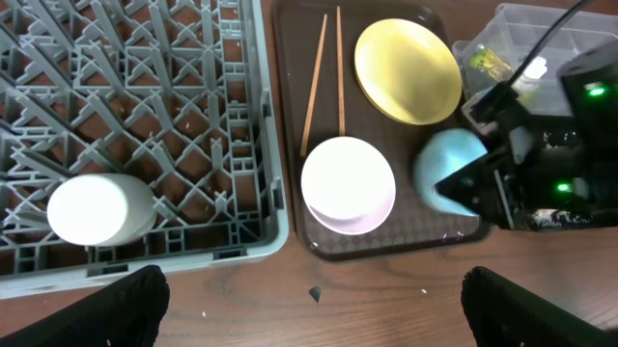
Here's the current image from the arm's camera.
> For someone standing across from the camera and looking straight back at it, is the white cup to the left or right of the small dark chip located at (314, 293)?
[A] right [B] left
A
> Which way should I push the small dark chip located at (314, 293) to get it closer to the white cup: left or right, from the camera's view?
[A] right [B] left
B
